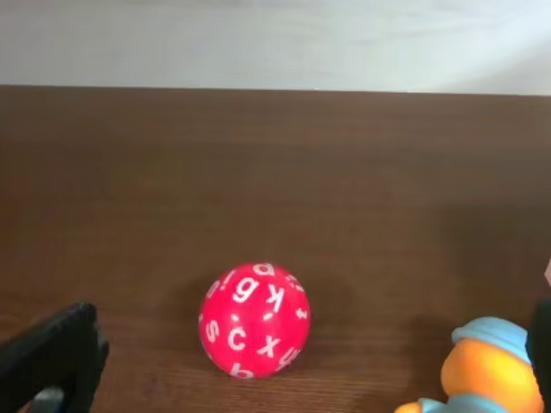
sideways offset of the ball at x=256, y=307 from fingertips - Left 3.4 cm
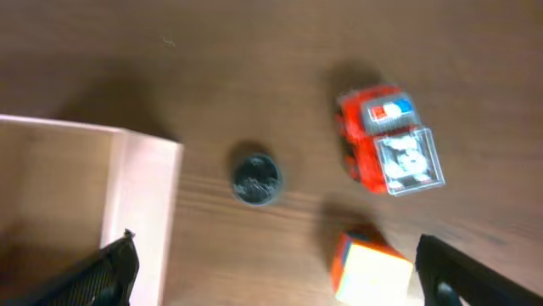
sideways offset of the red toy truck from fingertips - Right 9.3 cm
